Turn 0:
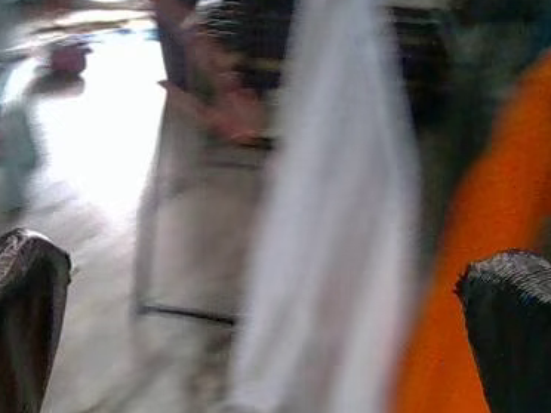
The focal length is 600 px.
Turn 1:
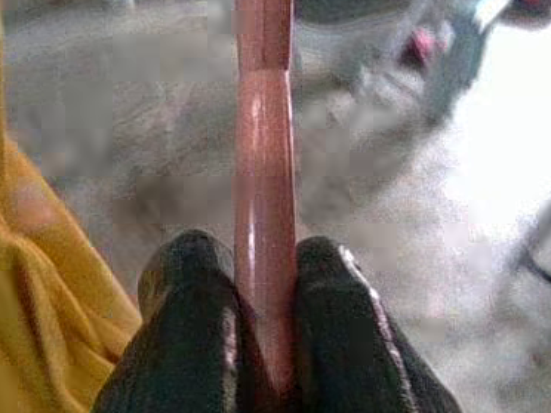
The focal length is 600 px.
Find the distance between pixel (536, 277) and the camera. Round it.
~117 centimeters
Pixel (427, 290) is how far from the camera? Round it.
~110 centimeters
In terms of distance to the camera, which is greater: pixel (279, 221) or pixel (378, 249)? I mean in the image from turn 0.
pixel (279, 221)
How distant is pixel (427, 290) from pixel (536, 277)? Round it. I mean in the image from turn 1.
~23 centimeters
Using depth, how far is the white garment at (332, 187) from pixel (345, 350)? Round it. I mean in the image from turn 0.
~14 centimeters
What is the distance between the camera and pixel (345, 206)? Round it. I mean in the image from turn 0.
~50 centimeters
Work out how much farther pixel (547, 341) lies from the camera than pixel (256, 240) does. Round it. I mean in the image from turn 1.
~97 centimeters
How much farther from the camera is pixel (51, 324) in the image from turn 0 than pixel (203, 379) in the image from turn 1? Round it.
3 centimeters
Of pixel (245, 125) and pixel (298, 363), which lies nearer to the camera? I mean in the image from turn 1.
pixel (298, 363)
